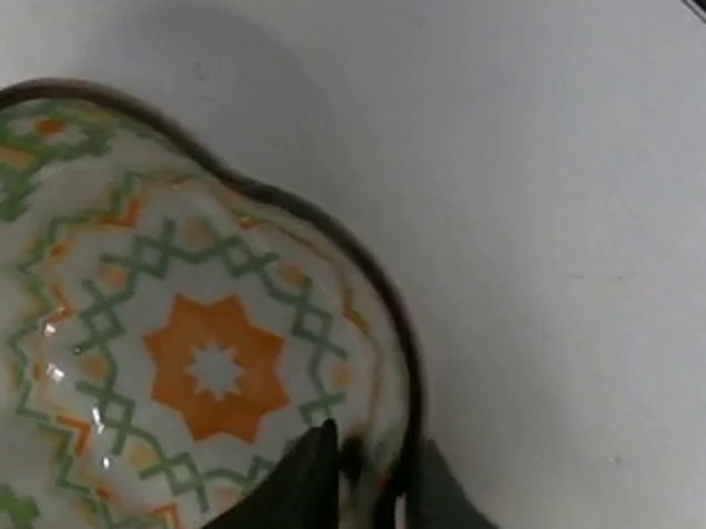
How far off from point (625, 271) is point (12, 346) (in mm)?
105

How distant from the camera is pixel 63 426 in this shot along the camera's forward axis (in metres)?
0.16

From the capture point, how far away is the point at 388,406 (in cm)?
14.7

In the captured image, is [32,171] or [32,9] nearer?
[32,171]

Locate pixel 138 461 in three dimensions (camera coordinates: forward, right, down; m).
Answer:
(0.159, -0.039, 0.036)

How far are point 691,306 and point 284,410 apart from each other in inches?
2.86

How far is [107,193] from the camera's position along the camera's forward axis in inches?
5.85

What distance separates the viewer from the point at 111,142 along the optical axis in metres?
0.14

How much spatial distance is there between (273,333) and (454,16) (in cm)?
6.1

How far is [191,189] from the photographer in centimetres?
14.9

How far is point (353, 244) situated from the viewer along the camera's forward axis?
15.4 cm

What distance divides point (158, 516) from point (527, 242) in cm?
8.4

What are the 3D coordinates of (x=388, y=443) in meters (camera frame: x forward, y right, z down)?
(0.144, 0.006, 0.030)

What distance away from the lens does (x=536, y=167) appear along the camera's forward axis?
0.14 meters

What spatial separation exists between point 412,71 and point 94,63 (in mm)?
60

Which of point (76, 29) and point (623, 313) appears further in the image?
point (76, 29)

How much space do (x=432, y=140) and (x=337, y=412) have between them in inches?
1.96

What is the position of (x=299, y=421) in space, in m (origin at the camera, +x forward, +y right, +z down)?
(0.156, -0.009, 0.029)

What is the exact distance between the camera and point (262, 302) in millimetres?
153

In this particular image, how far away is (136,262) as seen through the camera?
0.507 ft
